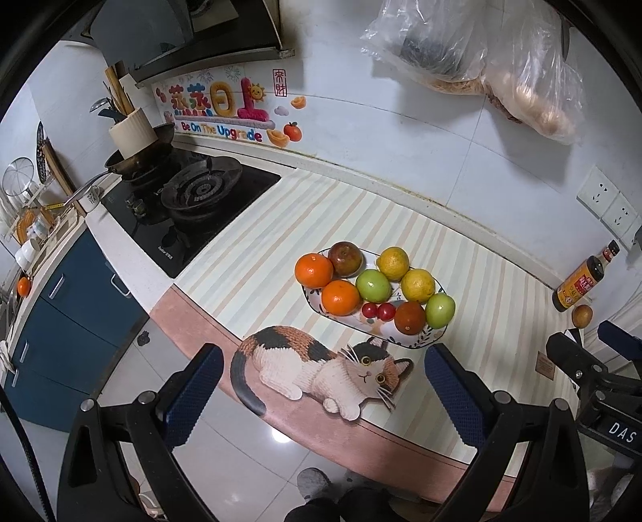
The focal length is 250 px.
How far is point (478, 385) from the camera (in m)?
0.073
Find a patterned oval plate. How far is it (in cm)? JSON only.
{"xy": [375, 327], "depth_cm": 40.9}
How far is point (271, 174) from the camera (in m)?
0.667
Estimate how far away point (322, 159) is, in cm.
63.3
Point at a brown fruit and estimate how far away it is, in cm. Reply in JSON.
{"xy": [411, 314], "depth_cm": 37.2}
